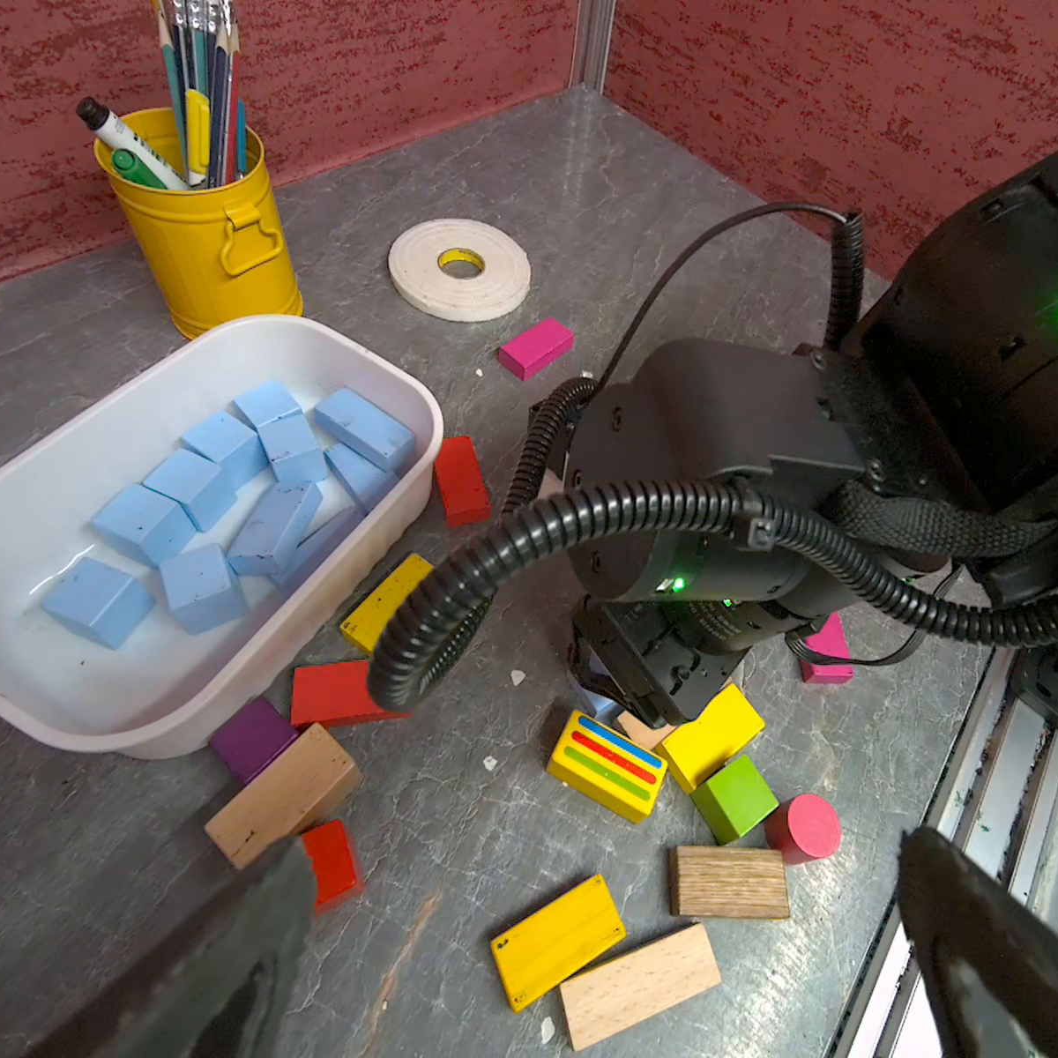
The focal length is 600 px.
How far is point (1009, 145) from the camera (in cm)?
57.7
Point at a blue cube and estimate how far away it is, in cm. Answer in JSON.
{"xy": [97, 600], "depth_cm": 30.5}
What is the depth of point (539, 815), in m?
0.320
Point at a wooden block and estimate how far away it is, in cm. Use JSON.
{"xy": [667, 972], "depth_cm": 28.2}
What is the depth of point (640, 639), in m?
0.251
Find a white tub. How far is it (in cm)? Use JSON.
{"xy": [145, 699], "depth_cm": 31.1}
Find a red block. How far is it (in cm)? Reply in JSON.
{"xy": [462, 487], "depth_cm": 40.5}
